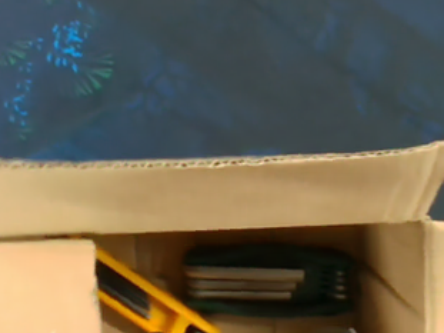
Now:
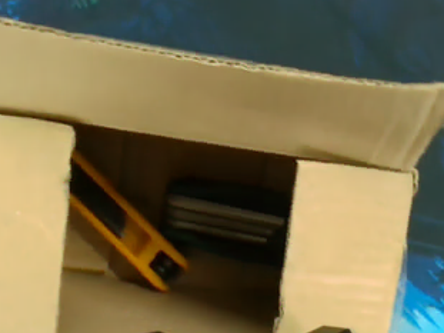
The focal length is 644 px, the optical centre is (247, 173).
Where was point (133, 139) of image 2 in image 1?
hidden
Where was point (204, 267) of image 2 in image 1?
[239, 331]
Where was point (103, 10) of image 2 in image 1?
[107, 93]
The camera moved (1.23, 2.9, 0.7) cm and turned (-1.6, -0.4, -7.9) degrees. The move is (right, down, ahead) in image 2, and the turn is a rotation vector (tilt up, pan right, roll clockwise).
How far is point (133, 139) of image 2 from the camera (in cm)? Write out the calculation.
Match in image 1: hidden, so can't triangulate
Depth ~ 42.4 cm
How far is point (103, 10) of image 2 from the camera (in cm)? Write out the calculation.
Match in image 1: (107, 93)
Lens distortion: small
Corrected for the turn = (107, 93) rotated by (1.6, 0.4, 7.9) degrees = (125, 57)
Shift in y = 57 - 10 = 47 px
Pixels from centre = 57 - 173 = -116 px
Depth = (focal length * move down - pixels from centre * move ahead) / shift = (644 * 2.9 - (-116) * 0.7) / 47 = (1867.6 - (-81.2)) / 47 = 1948.8 / 47 = 41.5 cm
